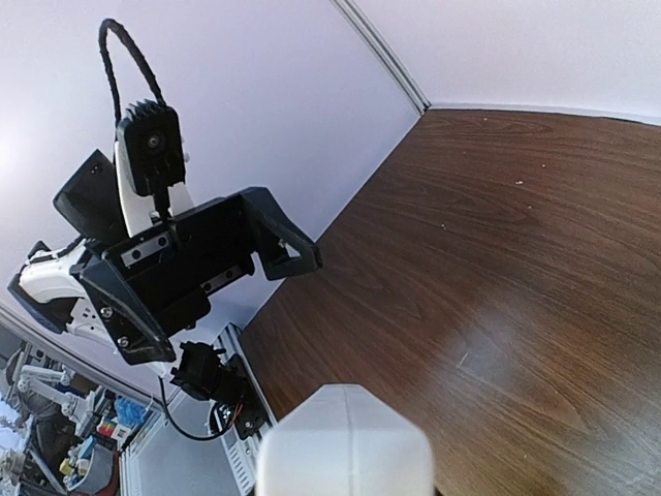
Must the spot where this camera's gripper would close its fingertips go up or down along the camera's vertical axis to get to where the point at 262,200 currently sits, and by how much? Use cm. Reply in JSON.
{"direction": "up", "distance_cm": 8.5}

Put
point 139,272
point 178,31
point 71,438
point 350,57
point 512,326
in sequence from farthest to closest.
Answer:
point 71,438, point 350,57, point 178,31, point 512,326, point 139,272

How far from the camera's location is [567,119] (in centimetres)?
48.0

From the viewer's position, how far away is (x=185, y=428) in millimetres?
652

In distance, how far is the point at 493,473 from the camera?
10.90 inches

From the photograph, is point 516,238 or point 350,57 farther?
point 350,57

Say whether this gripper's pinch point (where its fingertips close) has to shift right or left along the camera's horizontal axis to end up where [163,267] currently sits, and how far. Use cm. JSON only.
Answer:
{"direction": "left", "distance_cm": 11.0}

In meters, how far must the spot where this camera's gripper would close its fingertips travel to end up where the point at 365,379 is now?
0.39

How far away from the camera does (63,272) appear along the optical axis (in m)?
0.32

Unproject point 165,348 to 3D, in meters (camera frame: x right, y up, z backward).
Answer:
(-0.083, -0.050, -0.152)

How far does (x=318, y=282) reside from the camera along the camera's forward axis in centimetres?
66.6

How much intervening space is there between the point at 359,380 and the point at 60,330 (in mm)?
465

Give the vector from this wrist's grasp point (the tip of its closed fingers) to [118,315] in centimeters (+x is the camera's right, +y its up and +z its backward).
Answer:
(-12.4, 1.5, -7.7)

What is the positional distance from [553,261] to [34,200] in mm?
872

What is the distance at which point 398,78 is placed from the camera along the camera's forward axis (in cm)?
80.1

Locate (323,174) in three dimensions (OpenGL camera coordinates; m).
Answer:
(-0.027, 0.164, -0.789)

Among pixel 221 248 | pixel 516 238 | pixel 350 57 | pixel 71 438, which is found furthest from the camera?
pixel 71 438

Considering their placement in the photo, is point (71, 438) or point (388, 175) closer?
point (388, 175)

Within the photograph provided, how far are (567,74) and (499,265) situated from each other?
36.0 cm

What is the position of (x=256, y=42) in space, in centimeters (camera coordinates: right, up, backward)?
(-16.5, 42.3, -63.5)

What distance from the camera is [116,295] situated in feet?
0.50

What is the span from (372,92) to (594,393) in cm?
76.1

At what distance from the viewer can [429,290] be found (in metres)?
0.48

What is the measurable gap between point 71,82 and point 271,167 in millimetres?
461

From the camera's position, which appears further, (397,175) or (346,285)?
(397,175)

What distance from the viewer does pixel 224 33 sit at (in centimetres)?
59.8

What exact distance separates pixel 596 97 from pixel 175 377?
2.728 ft
